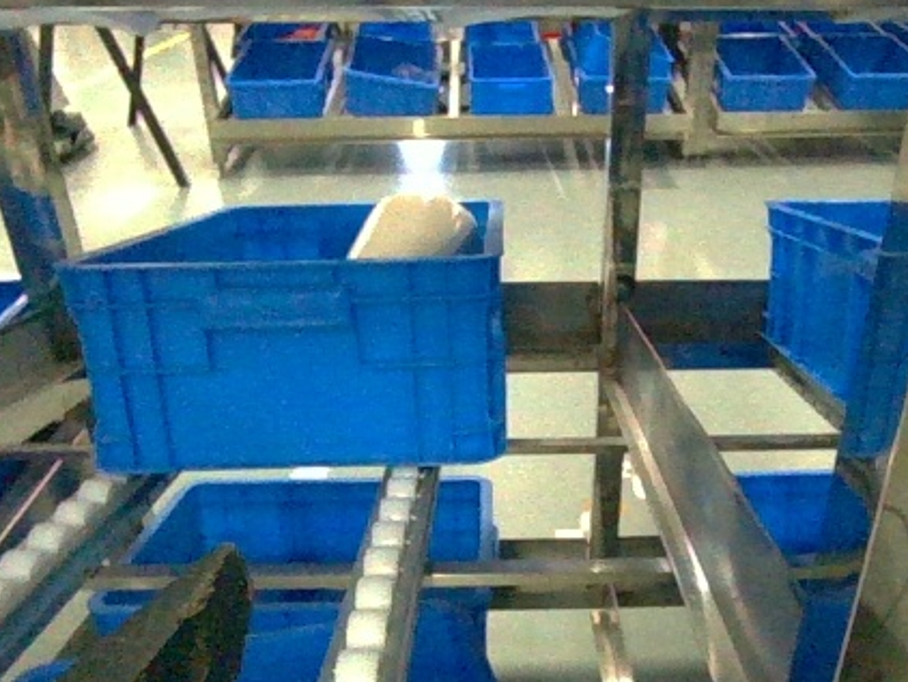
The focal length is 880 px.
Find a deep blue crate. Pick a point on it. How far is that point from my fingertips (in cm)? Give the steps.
Where the fingertips would meet: at (618, 582), depth ≈ 10.0 cm
Deep blue crate: at (282, 336), depth ≈ 62.7 cm
Ahead = object depth - fingertip depth = 62.7 - 10.0 = 52.7 cm
Right of the fingertips ≈ -19.4 cm
Down from the fingertips ≈ -5.7 cm
Total distance = √(ahead² + right² + down²) = √(52.7² + (-19.4)² + (-5.7)²) = 56.4 cm
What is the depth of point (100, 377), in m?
0.64
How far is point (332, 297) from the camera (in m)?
0.62
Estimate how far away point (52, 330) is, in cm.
95.4
